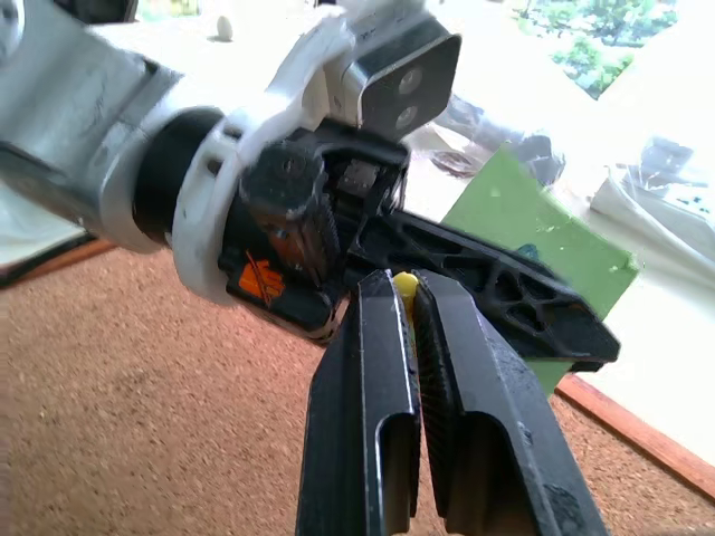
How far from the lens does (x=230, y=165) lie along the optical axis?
0.349 ft

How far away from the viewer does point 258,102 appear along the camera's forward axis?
0.384 ft

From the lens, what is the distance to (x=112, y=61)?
0.394ft

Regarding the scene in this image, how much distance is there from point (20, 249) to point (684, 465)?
1.240ft

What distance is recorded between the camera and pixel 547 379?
0.351 feet

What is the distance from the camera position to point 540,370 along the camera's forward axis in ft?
0.353

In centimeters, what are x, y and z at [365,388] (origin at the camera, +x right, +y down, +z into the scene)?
(0.2, 1.7, 6.3)

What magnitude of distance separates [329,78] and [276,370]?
0.475 ft

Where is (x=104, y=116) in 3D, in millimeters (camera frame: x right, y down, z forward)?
(-67, -41, 119)

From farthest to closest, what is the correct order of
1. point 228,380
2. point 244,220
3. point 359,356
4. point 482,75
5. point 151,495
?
1. point 482,75
2. point 228,380
3. point 151,495
4. point 244,220
5. point 359,356

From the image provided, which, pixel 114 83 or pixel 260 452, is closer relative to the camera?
pixel 114 83

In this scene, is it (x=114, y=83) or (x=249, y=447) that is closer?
(x=114, y=83)

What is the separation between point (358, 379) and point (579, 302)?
0.073m

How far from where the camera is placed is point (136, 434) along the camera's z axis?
18.5 centimetres

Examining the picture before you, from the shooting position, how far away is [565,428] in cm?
21.7

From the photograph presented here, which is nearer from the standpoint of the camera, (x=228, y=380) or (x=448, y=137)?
(x=228, y=380)

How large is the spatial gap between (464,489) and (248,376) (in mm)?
167

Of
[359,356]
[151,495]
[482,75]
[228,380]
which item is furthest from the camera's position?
[482,75]

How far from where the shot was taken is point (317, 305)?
4.53 inches

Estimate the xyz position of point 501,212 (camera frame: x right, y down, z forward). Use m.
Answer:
(0.048, -0.017, 0.140)

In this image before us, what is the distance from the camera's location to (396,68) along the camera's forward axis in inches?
5.01

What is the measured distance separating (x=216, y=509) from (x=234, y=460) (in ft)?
0.066
